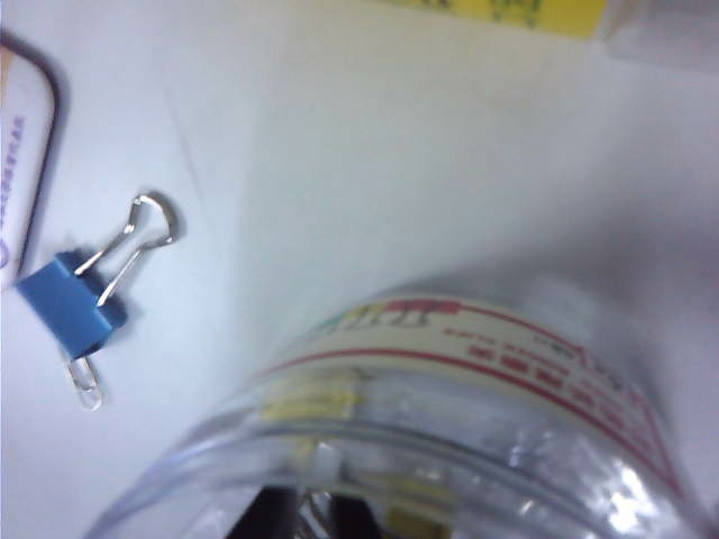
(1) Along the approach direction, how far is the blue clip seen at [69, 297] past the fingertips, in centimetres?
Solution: 5.0
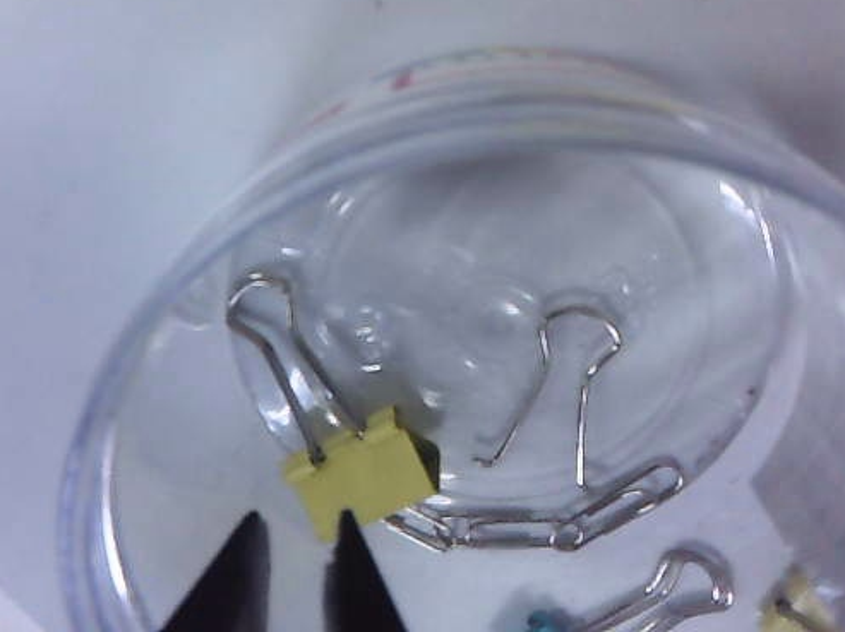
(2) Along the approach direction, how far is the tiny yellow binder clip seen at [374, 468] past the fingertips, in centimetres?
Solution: 3.2
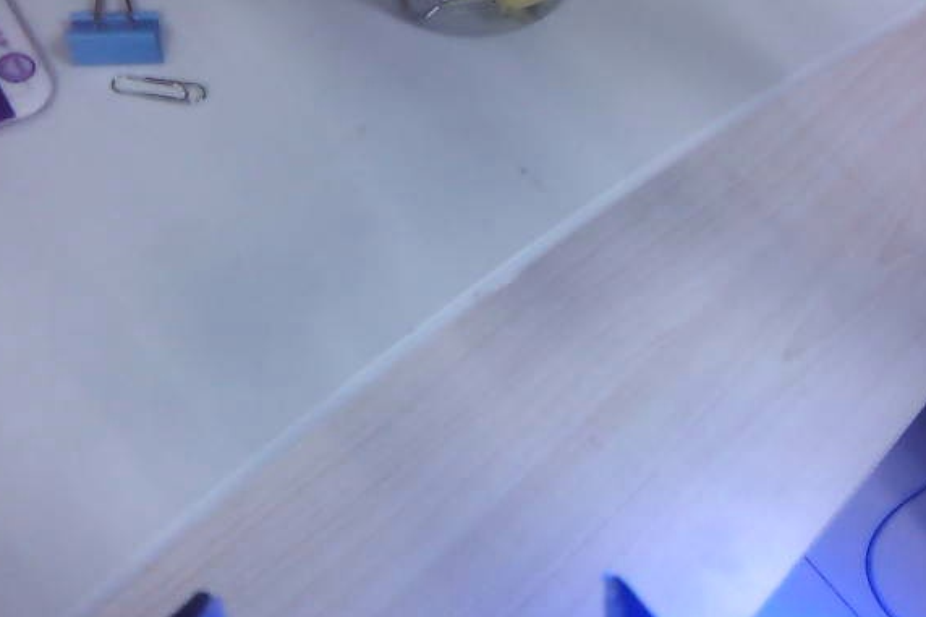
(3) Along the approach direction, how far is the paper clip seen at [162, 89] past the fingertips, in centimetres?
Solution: 17.1
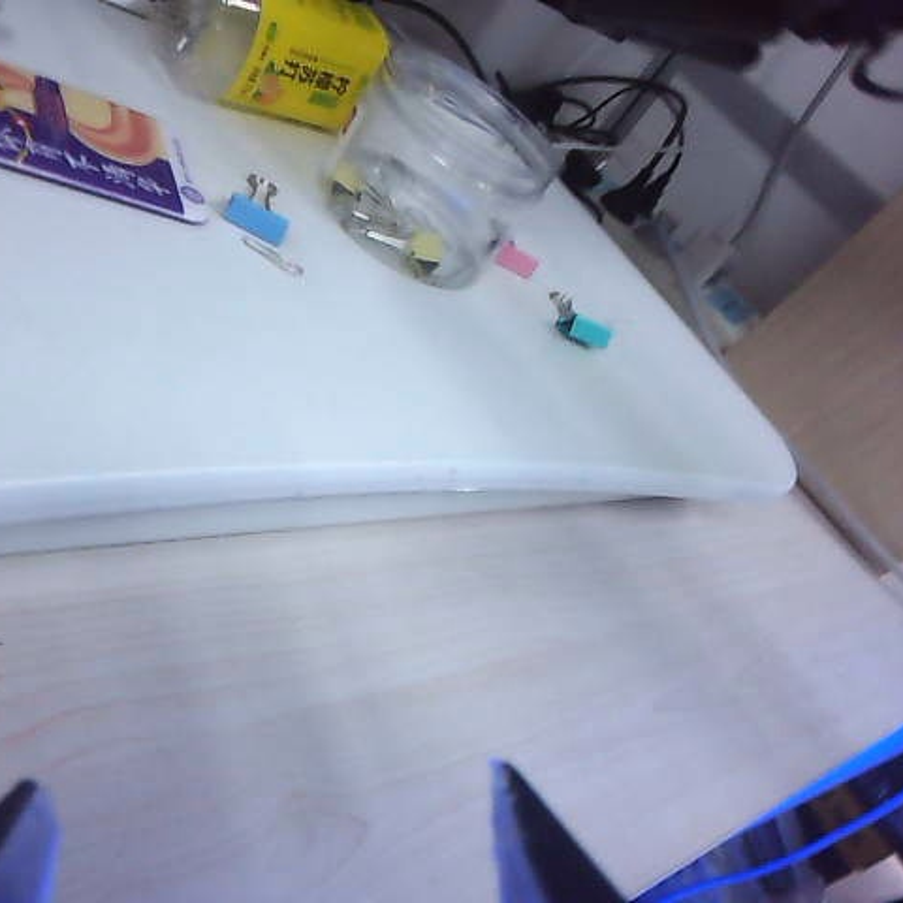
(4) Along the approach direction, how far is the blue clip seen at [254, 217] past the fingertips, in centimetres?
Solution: 29.7
